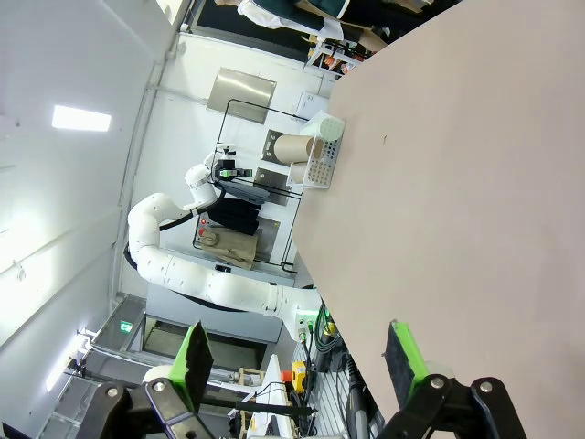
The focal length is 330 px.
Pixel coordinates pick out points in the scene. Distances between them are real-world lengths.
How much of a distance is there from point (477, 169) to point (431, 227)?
0.098 metres

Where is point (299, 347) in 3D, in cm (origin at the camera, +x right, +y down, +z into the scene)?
(2.0, 44.7, 123.3)

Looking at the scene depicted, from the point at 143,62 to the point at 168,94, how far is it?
0.699 metres

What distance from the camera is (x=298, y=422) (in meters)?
0.963

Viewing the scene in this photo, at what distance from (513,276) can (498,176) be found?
10.6 centimetres

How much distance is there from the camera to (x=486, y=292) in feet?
0.906

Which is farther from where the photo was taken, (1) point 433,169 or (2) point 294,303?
(2) point 294,303

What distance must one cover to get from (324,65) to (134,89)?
2.078 m

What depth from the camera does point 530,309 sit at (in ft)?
0.721

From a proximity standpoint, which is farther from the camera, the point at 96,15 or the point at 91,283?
the point at 91,283

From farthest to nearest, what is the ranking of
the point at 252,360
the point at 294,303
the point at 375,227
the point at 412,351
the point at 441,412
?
the point at 252,360 → the point at 294,303 → the point at 375,227 → the point at 412,351 → the point at 441,412

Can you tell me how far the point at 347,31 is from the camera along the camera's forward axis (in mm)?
2051

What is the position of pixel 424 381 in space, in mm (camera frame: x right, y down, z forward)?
(41, 47, 92)

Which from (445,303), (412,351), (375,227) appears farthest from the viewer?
(375,227)

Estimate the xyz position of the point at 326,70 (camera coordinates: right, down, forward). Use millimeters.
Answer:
(424, -2098, 3947)

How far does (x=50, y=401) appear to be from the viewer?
2347 mm

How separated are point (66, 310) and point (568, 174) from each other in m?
3.634

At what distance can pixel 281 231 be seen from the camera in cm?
438.5

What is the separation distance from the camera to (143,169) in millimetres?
3859

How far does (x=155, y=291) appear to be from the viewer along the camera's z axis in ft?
13.091

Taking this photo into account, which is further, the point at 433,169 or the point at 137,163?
the point at 137,163

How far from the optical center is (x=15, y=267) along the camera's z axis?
1.721 meters

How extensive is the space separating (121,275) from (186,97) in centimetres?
254.9
